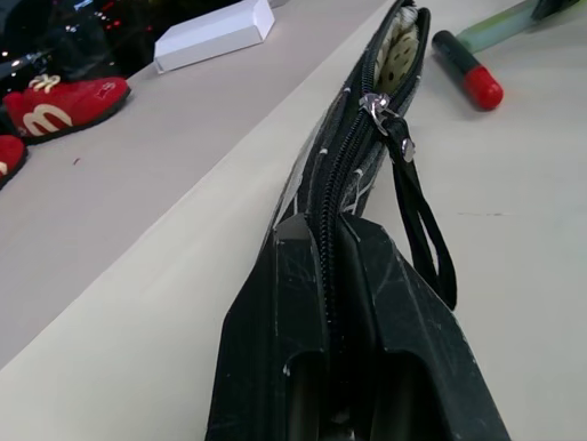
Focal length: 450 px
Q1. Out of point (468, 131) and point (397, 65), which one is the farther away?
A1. Point (468, 131).

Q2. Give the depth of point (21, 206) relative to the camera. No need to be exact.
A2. 453mm.

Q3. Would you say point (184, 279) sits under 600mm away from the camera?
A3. Yes.

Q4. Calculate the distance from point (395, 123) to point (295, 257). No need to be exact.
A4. 72mm.

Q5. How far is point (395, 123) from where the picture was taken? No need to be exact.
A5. 131mm.

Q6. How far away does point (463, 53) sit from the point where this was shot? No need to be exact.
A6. 316mm.

